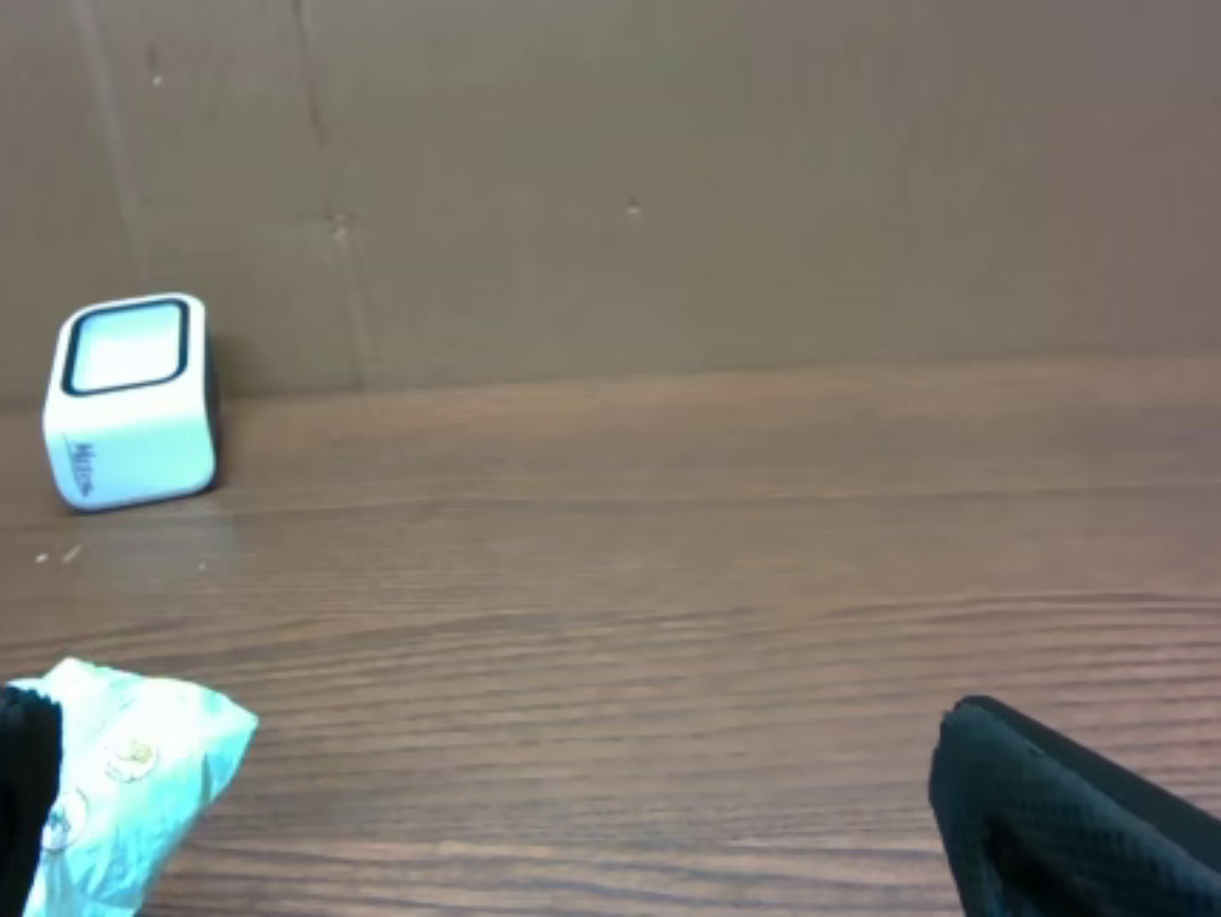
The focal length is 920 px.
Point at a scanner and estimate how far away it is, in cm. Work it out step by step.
Location: (132, 404)
Endpoints: (44, 410), (211, 395)
Apparent size = √((211 - 44)² + (410 - 395)²) = 168 px
Physical size ≈ 9.2 cm
Depth = focal length × physical size / apparent size = 920 × 9.2 / 168 = 50.4 cm
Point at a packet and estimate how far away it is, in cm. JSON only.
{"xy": [123, 765], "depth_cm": 19.7}
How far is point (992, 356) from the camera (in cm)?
60.4
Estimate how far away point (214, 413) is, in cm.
56.5
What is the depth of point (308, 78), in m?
0.568
